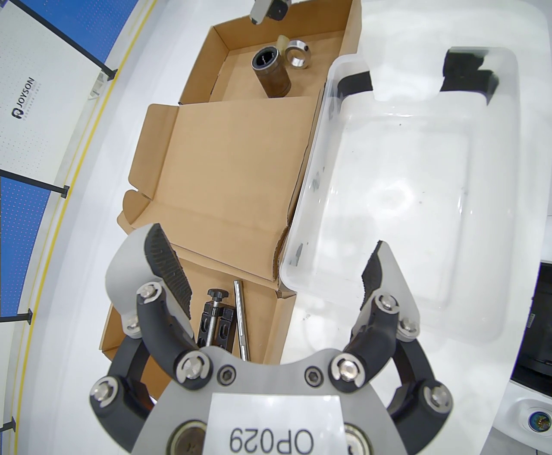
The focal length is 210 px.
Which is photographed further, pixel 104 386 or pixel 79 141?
pixel 79 141

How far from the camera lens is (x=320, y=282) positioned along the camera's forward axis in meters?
0.296

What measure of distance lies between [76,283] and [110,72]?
2369 mm

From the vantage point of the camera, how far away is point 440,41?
29.8 centimetres

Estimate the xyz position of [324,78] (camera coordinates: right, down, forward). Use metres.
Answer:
(0.106, -0.278, 0.365)

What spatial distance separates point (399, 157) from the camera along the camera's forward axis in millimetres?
289

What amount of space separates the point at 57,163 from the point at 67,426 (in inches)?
98.72

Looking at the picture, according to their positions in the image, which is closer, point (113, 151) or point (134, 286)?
point (134, 286)

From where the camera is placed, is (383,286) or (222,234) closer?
(383,286)

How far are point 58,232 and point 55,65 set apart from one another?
5.509 feet

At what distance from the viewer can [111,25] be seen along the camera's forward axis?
2100 millimetres

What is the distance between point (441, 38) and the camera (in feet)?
0.979

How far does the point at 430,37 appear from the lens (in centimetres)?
30.6

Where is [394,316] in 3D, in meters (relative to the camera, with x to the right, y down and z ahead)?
(0.049, 0.033, 0.077)

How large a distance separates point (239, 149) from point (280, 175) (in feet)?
0.297

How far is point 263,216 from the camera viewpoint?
0.300 metres

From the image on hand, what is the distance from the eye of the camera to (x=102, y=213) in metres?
1.771

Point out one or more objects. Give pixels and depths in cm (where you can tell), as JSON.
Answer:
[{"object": "thin metal rod", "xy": [239, 314], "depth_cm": 32.3}, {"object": "clear plastic bin", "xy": [406, 194]}, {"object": "black clamp", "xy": [214, 319], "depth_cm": 32.4}]
